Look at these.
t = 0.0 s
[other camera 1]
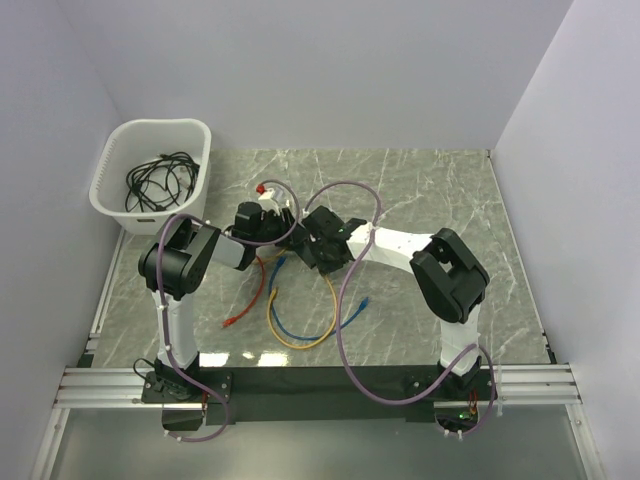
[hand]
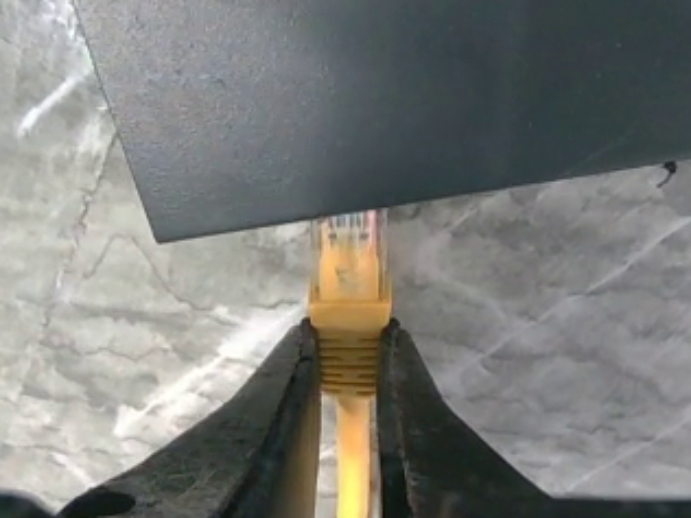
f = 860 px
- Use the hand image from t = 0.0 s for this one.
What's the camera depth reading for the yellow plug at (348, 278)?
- ~14.1 cm
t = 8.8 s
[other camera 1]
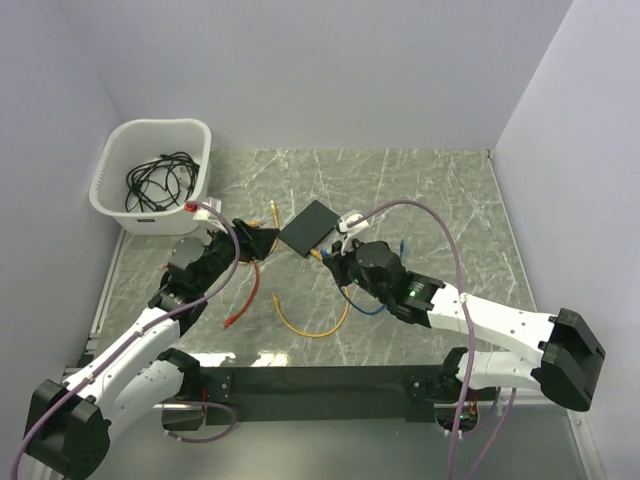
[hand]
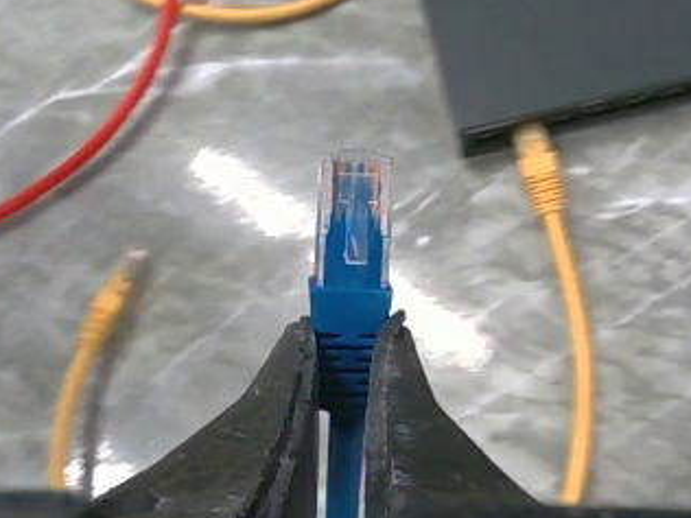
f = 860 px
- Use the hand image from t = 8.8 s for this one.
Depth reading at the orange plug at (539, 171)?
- ~31.3 cm
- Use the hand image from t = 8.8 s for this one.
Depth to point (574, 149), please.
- ~33.0 cm
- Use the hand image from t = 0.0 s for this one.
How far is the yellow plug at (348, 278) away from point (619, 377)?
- ~5.4 cm
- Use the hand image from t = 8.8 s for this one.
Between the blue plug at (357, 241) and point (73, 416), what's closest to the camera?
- the blue plug at (357, 241)
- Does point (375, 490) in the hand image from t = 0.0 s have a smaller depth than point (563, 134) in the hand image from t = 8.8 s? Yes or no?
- yes
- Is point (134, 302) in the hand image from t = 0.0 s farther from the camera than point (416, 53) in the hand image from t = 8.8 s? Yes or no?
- no
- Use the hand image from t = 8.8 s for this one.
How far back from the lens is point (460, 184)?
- ~33.4 cm
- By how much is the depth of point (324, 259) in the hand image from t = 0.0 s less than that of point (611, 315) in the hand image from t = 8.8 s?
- 16.8 cm
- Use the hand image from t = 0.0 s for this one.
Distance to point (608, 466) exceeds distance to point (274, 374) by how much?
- ~4.7 cm
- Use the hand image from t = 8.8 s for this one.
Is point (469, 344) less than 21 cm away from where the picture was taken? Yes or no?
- no
